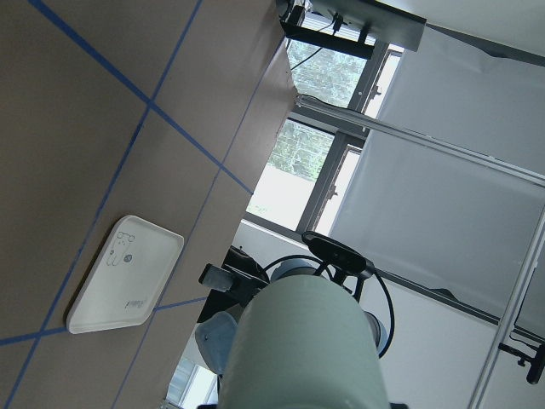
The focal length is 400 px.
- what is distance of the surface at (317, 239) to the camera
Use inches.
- The depth is 19.6in.
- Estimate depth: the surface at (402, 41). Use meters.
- I'd estimate 1.098m.
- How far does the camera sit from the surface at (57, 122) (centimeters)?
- That's 47.9cm.
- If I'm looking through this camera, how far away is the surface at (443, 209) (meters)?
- Its depth is about 2.626m.
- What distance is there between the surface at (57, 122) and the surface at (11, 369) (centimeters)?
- It comes to 37.0cm.
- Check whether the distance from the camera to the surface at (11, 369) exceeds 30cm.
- Yep
